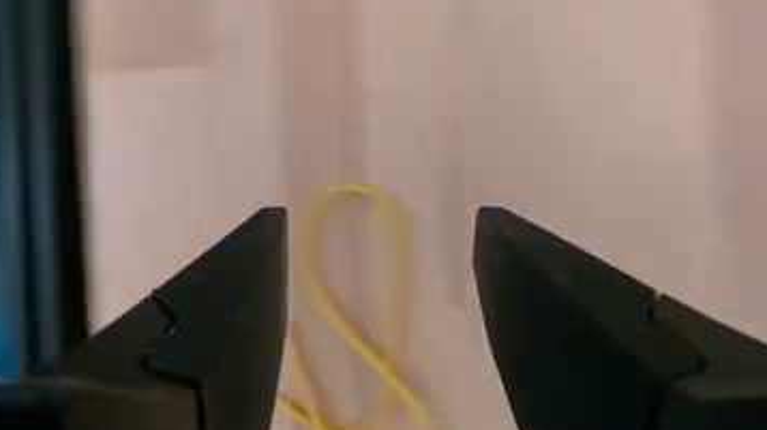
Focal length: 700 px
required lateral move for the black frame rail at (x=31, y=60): left
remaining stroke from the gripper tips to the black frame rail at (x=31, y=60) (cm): 12.7
